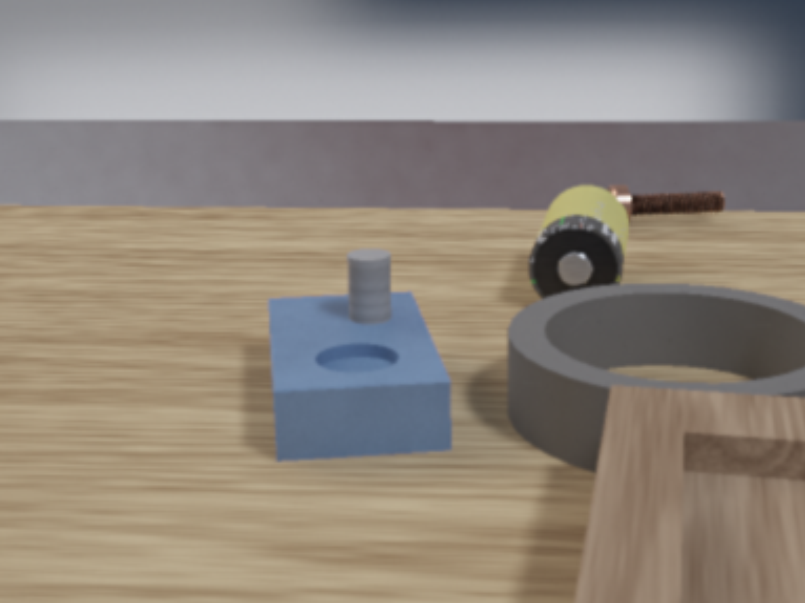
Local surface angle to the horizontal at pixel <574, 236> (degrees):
88
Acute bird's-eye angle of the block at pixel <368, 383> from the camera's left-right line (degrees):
83
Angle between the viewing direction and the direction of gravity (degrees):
72
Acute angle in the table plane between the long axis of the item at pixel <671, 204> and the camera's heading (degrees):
83
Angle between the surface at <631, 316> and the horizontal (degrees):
90
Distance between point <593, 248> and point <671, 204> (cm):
13
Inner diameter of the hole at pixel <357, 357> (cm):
2
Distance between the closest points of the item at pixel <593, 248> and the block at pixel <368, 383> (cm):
6
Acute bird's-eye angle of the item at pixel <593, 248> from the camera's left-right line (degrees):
78
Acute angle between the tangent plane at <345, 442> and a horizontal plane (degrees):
90
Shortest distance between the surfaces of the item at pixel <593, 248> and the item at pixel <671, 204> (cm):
6
